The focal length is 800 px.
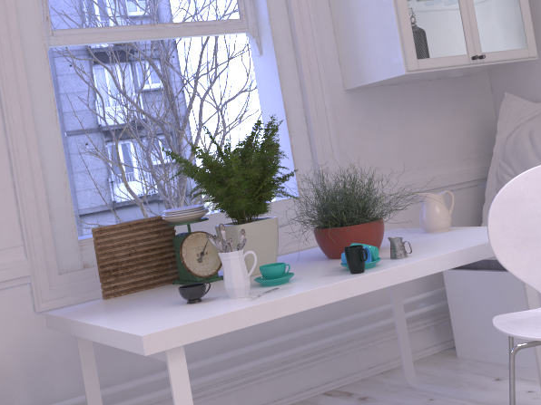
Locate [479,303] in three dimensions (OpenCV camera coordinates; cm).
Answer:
(86, 42, 347)

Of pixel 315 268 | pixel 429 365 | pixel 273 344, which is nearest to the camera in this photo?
pixel 315 268

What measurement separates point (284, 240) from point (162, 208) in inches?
139

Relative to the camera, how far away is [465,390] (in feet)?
10.4

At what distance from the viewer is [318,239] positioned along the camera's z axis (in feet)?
9.03

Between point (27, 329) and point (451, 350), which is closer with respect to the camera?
point (27, 329)

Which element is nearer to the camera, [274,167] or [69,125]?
[274,167]

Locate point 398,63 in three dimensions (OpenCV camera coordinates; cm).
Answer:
(52, -57, 333)

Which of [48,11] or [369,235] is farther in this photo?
[48,11]

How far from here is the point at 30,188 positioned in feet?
9.17

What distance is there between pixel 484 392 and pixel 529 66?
1659 mm

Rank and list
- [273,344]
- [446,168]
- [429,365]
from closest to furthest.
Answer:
[273,344] < [429,365] < [446,168]

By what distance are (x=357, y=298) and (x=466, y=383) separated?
0.59 metres

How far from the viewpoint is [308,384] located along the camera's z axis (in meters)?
3.40

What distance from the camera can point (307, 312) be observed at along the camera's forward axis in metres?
3.45

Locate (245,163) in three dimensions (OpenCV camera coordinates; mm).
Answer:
(-80, -124, 2558)

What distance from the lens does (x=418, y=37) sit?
3344 mm

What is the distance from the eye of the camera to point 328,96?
3555mm

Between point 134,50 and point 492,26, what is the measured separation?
3.80 metres

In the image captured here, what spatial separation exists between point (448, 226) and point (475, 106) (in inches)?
49.0

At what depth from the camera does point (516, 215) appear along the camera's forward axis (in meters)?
2.40

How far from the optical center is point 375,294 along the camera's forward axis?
3.66 m

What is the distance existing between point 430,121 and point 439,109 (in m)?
0.09
